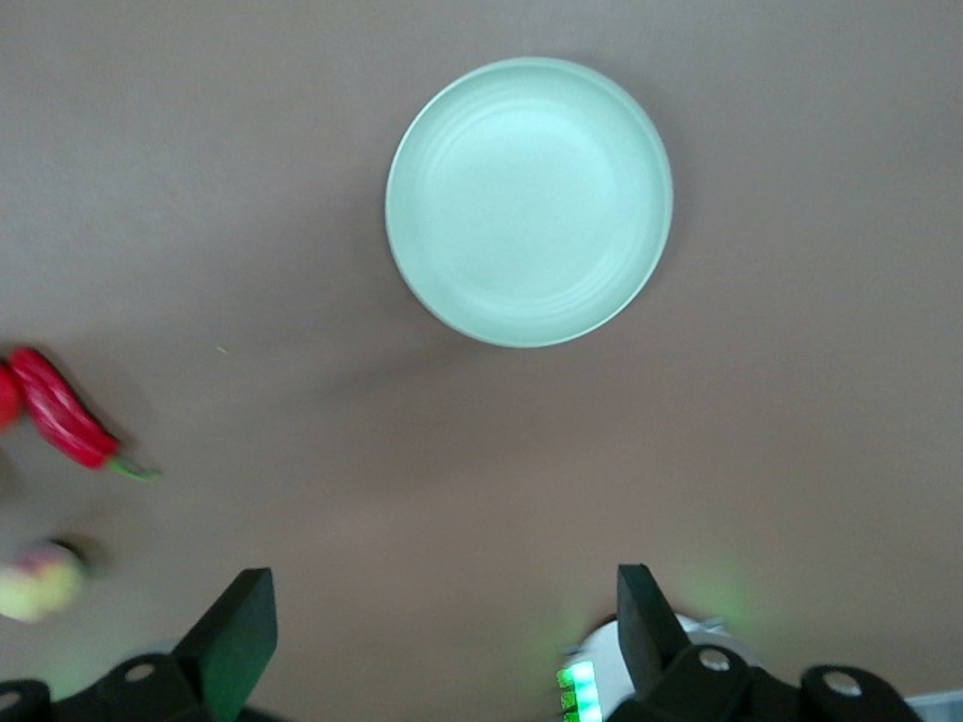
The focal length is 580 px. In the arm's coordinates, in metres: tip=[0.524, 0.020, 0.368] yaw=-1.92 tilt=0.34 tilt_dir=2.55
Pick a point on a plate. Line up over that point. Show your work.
Plate: pixel (530, 196)
Spot straight below the gripper: (503, 249)
Error right in the picture ~ 0.021 m
Error up in the picture ~ 0.044 m
Picture right, in the arm's axes = (cos(yaw), sin(yaw)) = (cos(-1.92), sin(-1.92)) = (-0.342, -0.940)
Picture up, in the arm's axes = (-sin(yaw), cos(yaw)) = (0.940, -0.342)
Move = error right * picture right + error up * picture up = 0.021 * (-0.342, -0.940) + 0.044 * (0.940, -0.342) = (0.034, -0.035) m
Target = tip + move = (0.524, 0.020) + (0.034, -0.035) = (0.558, -0.015) m
Length of the move = sqrt(0.034**2 + (-0.035)**2) = 0.049 m
Already lined up (within 0.02 m)? 0.049 >= 0.02, so no
